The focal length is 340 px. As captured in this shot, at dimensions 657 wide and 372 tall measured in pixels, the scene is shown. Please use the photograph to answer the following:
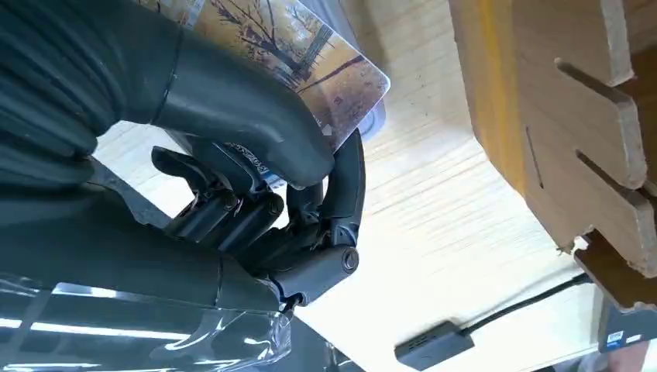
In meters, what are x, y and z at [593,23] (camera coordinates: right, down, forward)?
(0.055, -0.034, 0.069)

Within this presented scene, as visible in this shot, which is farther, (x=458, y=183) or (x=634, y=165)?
(x=458, y=183)

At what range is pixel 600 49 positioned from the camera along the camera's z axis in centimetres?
7.0

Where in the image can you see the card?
(310, 58)

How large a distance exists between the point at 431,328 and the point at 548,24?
0.33m

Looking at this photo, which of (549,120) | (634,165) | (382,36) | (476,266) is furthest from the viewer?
(476,266)

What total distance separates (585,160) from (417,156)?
0.349 feet

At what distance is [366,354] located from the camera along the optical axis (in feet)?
1.23

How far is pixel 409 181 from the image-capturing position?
0.687 ft

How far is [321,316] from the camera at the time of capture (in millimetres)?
304

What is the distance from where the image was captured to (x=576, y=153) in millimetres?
95

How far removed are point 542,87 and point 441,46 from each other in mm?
69

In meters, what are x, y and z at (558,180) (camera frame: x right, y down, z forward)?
(0.077, -0.003, 0.111)

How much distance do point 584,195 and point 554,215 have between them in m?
0.03

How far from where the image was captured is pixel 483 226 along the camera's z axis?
0.814 ft

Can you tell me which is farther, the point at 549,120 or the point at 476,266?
the point at 476,266

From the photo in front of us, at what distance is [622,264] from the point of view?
0.371ft

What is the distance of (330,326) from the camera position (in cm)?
31.9
